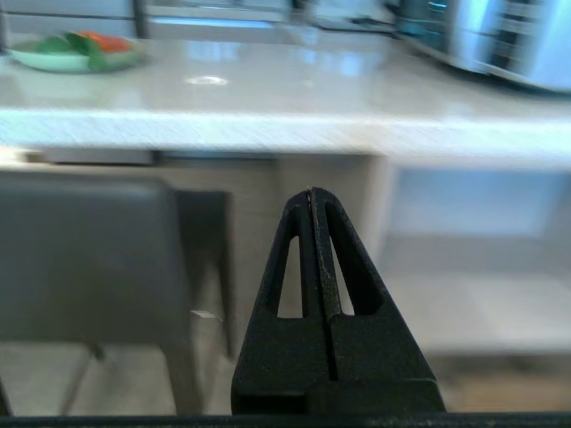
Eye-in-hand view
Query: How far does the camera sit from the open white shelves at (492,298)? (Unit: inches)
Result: Close to 30.3 inches.
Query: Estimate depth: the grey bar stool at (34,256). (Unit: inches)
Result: Around 18.0 inches.
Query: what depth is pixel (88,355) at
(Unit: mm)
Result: 1170 millimeters, roughly.
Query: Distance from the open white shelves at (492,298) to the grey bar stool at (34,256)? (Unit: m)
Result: Approximately 0.794 meters.
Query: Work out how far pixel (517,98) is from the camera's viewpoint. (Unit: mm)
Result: 545 millimeters from the camera.
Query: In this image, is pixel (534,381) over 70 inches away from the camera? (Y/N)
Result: N
